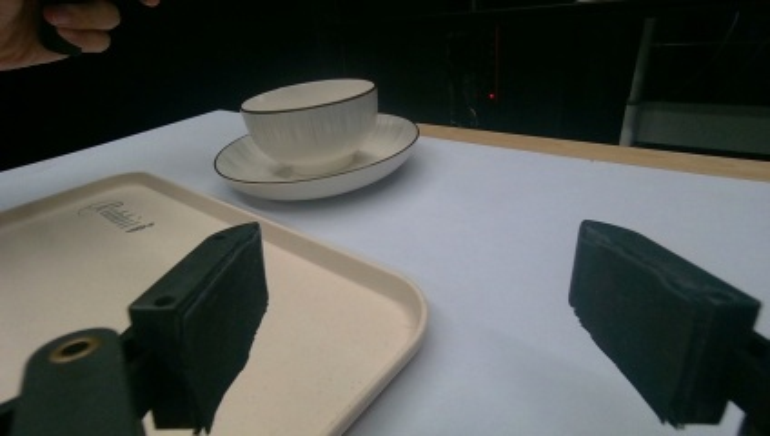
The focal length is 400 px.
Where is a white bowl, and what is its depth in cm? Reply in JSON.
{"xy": [309, 120], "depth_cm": 28.9}
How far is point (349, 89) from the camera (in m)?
0.375
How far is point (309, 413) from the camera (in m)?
0.150
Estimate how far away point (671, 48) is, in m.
1.316
